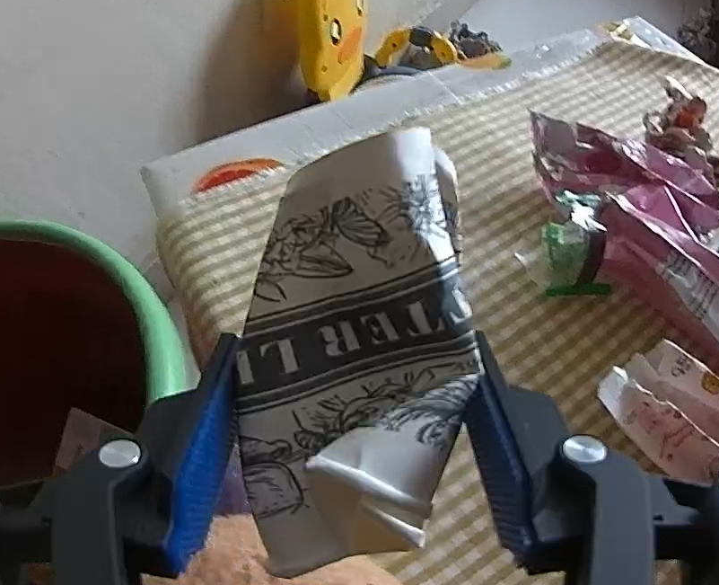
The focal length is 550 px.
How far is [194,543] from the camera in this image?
3.09 inches

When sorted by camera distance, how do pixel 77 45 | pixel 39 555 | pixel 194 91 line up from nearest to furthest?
1. pixel 39 555
2. pixel 77 45
3. pixel 194 91

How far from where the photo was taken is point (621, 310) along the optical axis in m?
0.295

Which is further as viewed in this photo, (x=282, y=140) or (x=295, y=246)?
(x=282, y=140)

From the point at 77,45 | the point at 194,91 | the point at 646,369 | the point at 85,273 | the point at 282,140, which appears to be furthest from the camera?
the point at 194,91

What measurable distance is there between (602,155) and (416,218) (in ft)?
0.904

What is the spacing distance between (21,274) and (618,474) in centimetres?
33.3

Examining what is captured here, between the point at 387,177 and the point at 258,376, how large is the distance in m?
0.047

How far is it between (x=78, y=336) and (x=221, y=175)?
0.144 metres

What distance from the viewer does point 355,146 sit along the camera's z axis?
0.108 m

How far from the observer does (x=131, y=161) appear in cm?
61.3

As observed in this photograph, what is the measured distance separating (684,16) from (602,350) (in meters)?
1.825

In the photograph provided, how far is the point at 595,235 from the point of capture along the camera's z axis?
0.884 ft

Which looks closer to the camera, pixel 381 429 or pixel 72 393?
pixel 381 429

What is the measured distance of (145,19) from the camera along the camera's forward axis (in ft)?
1.681

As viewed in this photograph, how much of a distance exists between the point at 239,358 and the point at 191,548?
0.139 feet

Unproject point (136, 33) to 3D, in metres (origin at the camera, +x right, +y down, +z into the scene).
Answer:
(-0.242, -0.271, 0.513)

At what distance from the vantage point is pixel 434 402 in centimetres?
10.2

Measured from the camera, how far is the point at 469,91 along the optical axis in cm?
40.2

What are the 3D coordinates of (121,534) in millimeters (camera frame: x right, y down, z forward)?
(-32, 35, 67)

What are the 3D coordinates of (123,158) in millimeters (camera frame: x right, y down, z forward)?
(-280, -151, 598)

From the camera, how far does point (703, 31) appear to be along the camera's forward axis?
1.271 metres

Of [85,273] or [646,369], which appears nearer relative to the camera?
[646,369]
